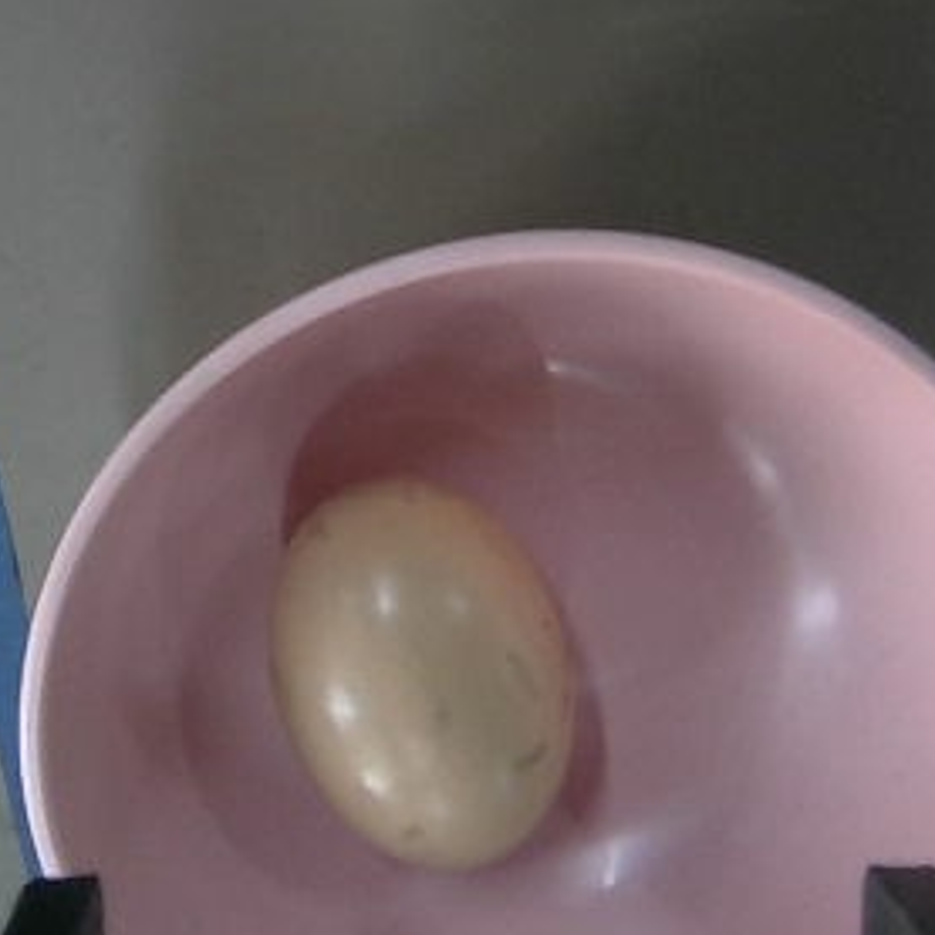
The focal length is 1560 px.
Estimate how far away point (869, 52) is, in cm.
22.3
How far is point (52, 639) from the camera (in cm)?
19.1
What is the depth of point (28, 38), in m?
0.224
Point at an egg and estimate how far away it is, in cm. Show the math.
Position in the image: (423, 666)
Endpoints: (423, 484), (423, 862)
Apparent size = 862 - 484 = 378 px
Physical size: about 5.4 cm
Distance = focal length * physical size / apparent size = 1560 * 5.4 / 378 = 22.3 cm
